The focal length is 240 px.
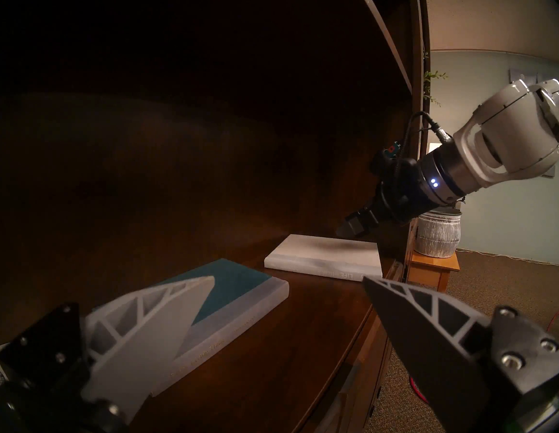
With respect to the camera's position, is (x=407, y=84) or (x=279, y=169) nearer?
(x=407, y=84)

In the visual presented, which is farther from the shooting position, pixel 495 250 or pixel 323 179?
pixel 495 250

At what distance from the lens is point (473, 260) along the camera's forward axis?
2340 mm

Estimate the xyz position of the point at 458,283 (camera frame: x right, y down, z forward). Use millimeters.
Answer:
(1591, 598, 1866)

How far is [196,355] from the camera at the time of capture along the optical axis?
0.790 ft

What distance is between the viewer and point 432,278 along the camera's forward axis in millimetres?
1257

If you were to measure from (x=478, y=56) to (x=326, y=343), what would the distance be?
3753 millimetres

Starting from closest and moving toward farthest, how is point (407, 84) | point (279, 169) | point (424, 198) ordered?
point (424, 198) → point (407, 84) → point (279, 169)

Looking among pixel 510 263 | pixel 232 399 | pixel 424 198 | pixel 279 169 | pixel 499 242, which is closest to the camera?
pixel 232 399

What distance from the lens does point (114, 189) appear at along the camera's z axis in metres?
0.293

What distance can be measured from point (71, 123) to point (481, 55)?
3.856 metres

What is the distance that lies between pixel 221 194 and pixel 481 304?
6.910 feet

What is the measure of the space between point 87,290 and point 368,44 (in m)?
0.490

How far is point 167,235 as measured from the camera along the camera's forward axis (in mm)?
369

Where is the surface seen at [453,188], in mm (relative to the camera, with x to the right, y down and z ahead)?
(219, -35, 270)

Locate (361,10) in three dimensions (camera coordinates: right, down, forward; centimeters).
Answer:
(8.0, -20.6, 19.8)

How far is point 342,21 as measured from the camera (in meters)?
0.224

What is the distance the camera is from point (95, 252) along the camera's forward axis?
0.281 meters

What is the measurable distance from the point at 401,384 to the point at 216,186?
1.216 metres

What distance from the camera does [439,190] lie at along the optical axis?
0.280 metres

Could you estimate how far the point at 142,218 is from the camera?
0.331 metres

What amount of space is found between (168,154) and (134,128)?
0.062 metres
